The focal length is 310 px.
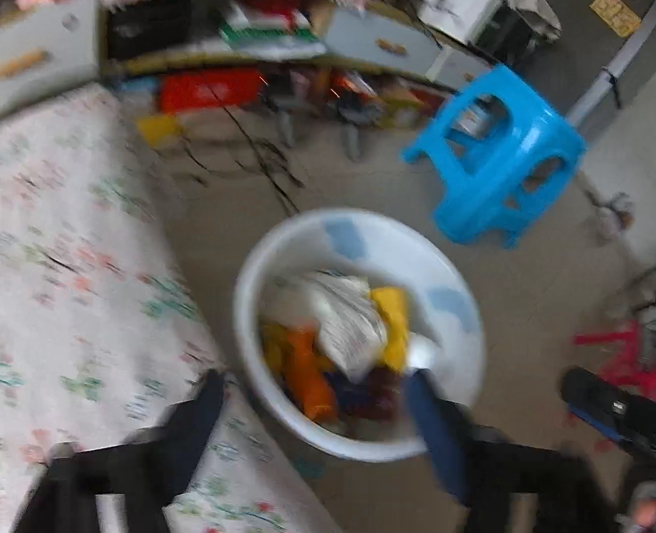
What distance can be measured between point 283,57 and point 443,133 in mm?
498

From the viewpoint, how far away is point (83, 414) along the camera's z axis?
0.100 meters

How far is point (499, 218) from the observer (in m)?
0.765

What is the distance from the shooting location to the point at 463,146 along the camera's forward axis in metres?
1.036

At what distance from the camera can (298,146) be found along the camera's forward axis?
77.8 cm

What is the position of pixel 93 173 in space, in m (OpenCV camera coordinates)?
(-0.167, -0.072, 0.167)

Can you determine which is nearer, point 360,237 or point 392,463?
point 360,237

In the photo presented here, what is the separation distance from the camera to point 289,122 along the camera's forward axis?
28.87 inches

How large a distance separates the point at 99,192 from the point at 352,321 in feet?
0.666

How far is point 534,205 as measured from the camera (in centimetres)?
86.2

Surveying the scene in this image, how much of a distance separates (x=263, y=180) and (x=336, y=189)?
18.1 cm

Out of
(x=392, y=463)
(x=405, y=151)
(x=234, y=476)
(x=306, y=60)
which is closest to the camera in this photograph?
(x=234, y=476)

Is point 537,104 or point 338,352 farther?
point 537,104

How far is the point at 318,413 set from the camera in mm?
189

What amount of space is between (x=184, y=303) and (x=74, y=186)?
0.128 m

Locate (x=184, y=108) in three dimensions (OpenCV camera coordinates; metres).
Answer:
(-0.372, -0.429, 0.677)

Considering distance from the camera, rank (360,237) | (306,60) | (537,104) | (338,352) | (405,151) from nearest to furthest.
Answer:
(338,352) < (360,237) < (537,104) < (306,60) < (405,151)

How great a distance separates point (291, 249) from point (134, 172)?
5.37 inches

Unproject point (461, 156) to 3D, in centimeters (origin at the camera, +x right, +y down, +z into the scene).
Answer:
(50.8, -42.6, 104.9)

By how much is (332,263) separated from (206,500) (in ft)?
0.712

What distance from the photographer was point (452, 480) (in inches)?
2.35

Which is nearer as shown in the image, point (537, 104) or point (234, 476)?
point (234, 476)

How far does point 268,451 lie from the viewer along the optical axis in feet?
0.429
